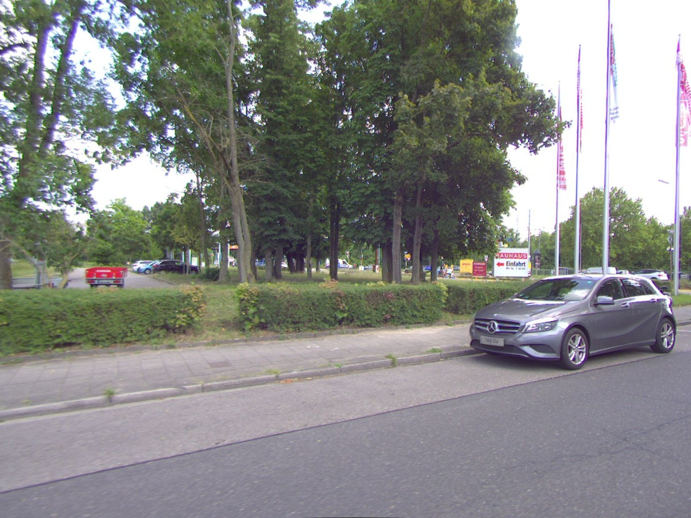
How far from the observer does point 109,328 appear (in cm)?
703

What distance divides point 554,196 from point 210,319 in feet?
73.4

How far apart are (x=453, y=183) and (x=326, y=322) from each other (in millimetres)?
14888

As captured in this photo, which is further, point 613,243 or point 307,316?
point 613,243

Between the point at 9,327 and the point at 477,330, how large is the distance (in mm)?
7154

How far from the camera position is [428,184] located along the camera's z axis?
25.7 meters

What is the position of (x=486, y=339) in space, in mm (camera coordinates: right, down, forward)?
(2245, 1237, 6707)

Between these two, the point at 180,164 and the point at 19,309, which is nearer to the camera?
the point at 19,309

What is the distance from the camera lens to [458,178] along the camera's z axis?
22.3 metres

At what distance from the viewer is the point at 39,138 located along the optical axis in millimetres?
11546

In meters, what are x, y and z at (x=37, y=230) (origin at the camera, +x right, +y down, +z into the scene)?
(-6.93, -0.61, 9.80)

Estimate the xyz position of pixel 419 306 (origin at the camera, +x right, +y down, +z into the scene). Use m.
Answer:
(1.77, 1.09, 10.13)

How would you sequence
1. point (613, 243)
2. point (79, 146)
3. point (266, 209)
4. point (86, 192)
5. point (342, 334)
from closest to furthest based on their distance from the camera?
point (342, 334), point (86, 192), point (79, 146), point (266, 209), point (613, 243)

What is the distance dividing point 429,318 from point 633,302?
169 inches

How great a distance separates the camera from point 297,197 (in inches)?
1481

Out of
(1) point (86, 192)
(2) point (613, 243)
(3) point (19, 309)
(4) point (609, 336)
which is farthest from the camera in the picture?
(2) point (613, 243)

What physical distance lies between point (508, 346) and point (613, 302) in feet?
6.57

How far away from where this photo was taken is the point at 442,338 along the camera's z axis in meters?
8.44

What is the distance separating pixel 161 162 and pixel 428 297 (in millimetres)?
27219

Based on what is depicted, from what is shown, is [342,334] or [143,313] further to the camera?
[342,334]

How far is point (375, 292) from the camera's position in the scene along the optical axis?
31.3ft

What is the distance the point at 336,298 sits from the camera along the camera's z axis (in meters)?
9.00

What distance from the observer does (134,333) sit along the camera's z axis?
23.9 ft
